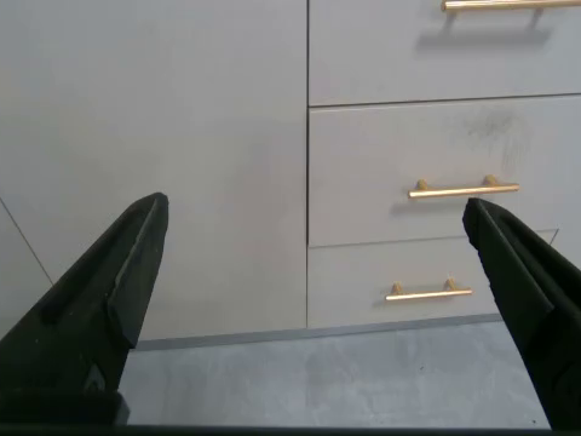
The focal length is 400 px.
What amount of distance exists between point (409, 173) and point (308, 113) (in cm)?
19.9

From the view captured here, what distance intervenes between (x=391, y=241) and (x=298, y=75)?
370 mm

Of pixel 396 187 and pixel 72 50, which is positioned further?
pixel 396 187

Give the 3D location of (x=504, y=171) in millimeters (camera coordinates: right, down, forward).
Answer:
(346, -76, 635)

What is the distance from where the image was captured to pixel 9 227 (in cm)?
66.6

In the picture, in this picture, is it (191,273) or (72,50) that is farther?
(191,273)

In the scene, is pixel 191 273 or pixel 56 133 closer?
pixel 56 133

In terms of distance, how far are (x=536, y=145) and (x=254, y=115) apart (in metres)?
0.436

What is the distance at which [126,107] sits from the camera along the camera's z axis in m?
0.523

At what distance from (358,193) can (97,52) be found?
418 mm

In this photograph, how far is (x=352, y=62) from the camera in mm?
497

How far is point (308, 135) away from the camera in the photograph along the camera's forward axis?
56.7 cm

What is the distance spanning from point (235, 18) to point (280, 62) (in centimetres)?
7.3

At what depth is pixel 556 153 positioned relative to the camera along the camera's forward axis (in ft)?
2.025

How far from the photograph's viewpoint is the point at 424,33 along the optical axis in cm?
47.8

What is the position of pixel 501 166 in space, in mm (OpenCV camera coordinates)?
(338, -82, 628)

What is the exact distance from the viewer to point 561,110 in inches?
22.26

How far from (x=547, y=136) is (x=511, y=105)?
9.4cm

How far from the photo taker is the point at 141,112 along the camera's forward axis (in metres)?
0.529

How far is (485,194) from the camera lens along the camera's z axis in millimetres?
632

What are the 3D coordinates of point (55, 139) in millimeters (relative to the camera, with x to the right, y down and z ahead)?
(-333, -110, 551)
